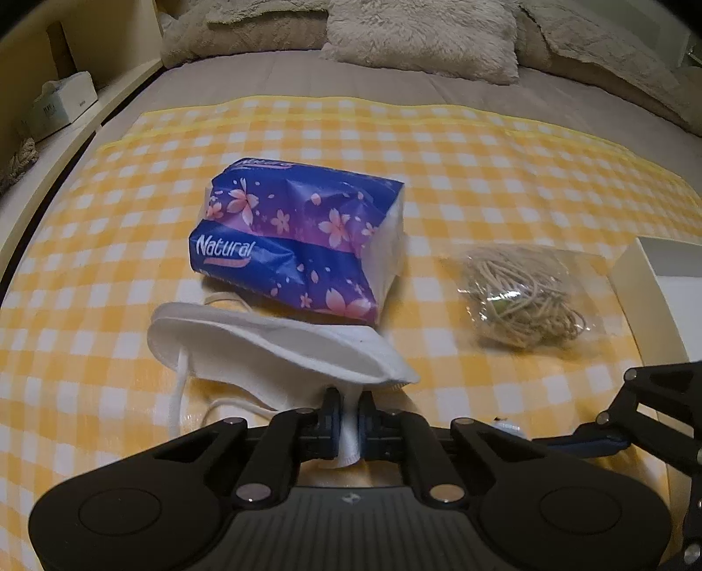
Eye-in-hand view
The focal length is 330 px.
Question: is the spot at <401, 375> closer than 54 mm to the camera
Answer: no

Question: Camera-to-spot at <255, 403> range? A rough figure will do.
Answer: From where the picture was taken, the spot at <255, 403> is about 151 mm away.

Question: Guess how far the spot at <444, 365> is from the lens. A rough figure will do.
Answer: The camera is separated from the spot at <444, 365> by 177 mm.

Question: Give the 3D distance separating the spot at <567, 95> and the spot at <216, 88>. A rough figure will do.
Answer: The actual distance between the spot at <567, 95> and the spot at <216, 88> is close to 648 mm.

